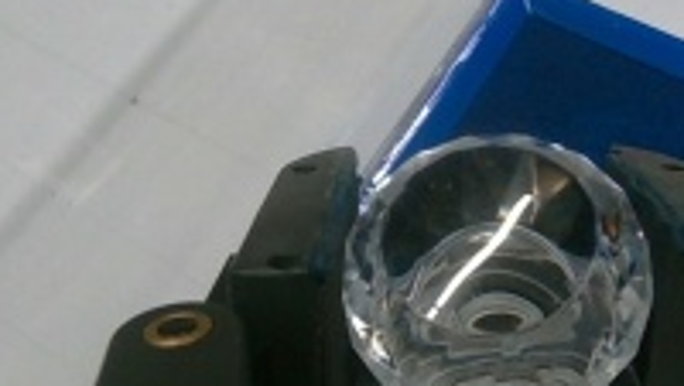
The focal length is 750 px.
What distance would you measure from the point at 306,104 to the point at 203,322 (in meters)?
0.113

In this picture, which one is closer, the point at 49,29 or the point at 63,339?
the point at 63,339

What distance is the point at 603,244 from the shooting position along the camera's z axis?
0.283 ft

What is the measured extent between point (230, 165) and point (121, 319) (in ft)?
0.142

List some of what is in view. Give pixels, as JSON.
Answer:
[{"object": "faceted clear knob", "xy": [501, 281]}]

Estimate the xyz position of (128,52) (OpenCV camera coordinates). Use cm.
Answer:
(-5.4, -3.6, 20.5)

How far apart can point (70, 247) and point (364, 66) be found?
0.269 ft

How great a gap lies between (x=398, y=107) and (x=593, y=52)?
0.156ft

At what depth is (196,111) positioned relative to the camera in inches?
7.59

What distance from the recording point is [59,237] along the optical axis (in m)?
0.183

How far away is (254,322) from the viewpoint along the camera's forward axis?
0.268 ft

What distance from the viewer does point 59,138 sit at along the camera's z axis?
0.196m

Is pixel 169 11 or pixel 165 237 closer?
pixel 165 237

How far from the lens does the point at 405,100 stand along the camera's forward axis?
7.21 inches

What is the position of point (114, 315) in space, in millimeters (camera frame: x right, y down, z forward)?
(-50, 28, 171)

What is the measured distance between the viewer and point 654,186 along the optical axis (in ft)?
0.310

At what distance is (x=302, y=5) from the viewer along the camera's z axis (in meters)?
0.202

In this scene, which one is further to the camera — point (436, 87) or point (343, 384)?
point (436, 87)
